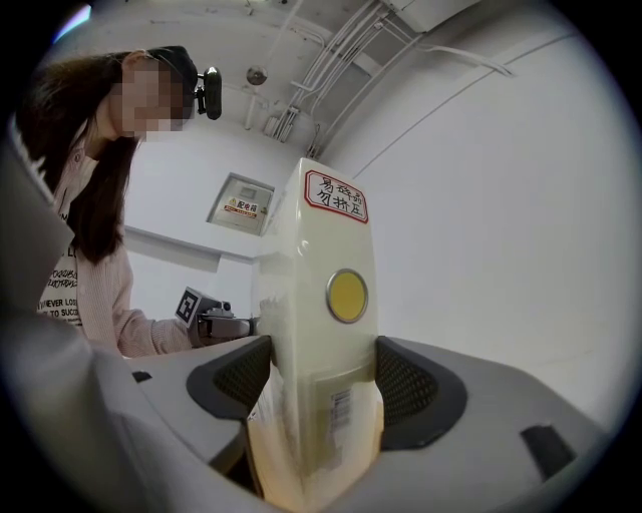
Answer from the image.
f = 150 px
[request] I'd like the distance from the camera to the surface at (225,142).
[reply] roughly 127.9 cm
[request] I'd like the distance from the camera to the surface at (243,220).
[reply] roughly 122.2 cm
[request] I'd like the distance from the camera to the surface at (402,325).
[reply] roughly 54.9 cm
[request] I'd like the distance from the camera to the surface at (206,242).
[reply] roughly 100.5 cm
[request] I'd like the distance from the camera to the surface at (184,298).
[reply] roughly 23.6 cm
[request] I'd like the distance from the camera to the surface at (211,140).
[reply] roughly 119.4 cm
